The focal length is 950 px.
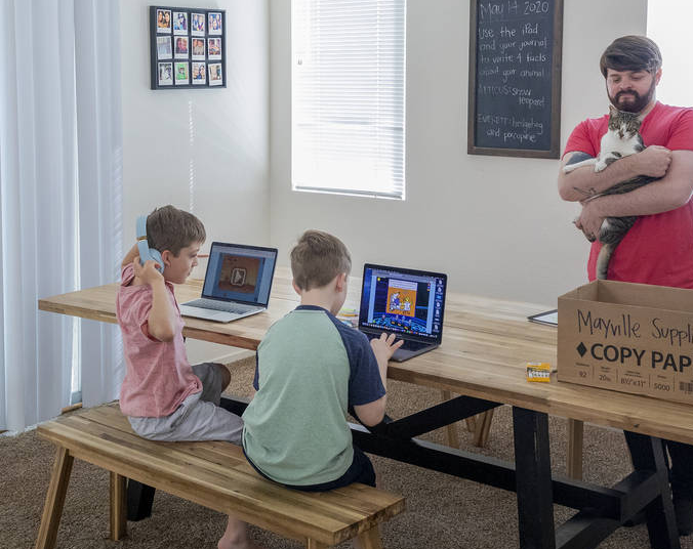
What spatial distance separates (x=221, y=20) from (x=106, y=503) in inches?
110

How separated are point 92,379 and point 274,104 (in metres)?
1.99

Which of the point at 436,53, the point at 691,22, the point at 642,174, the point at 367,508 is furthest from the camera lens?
the point at 436,53

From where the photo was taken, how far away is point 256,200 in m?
5.70

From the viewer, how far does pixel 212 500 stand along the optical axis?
261 centimetres

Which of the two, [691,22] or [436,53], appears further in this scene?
[436,53]

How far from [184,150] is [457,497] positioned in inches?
97.6

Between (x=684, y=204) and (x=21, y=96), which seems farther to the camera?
(x=21, y=96)

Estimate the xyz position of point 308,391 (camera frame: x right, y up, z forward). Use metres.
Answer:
(-0.10, -0.31, 2.52)

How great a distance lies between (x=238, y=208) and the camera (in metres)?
5.58

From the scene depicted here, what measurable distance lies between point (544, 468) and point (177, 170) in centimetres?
304

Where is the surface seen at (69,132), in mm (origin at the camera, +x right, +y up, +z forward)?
(-1338, 683, 4473)

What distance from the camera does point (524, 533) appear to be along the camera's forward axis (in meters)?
2.66

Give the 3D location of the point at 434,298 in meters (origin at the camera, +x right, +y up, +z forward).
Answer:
(0.26, -0.07, 2.89)

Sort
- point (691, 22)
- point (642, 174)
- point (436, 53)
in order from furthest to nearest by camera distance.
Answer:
point (436, 53) > point (691, 22) > point (642, 174)

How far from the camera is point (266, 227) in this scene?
228 inches

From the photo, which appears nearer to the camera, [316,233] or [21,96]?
[316,233]

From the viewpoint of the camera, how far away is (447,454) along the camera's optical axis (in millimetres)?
3112

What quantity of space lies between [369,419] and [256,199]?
329 cm

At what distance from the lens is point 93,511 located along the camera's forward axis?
3529 millimetres

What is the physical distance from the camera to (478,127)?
4.79 metres

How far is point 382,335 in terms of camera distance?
9.19ft

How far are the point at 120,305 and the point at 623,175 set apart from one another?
1.64 m
